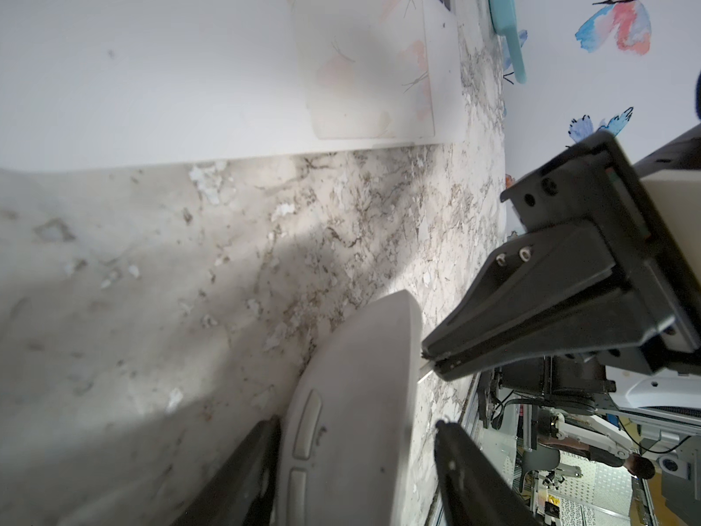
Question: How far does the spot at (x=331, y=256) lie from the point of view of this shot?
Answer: About 5.1 inches

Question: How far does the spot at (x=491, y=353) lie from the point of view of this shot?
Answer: About 4.5 inches

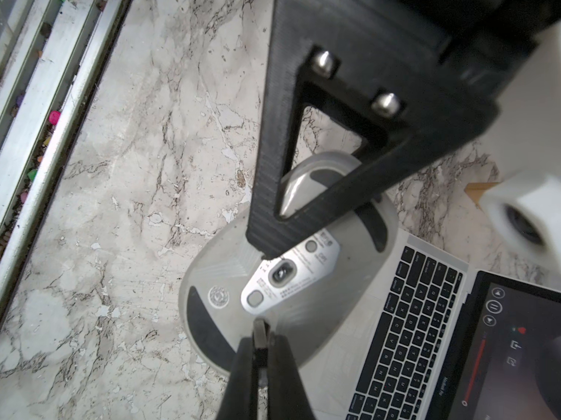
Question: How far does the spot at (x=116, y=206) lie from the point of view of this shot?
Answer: About 8.8 inches

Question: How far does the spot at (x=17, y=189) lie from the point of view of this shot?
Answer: About 7.8 inches

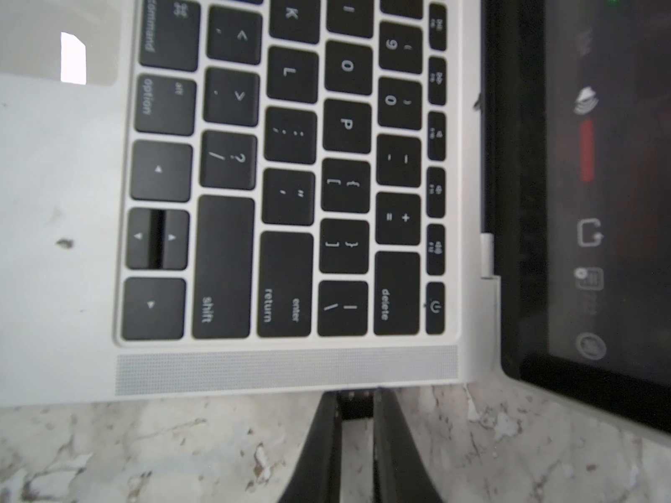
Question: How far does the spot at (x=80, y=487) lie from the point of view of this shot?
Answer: About 3.5 inches

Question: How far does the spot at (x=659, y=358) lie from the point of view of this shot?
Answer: About 2.4 inches

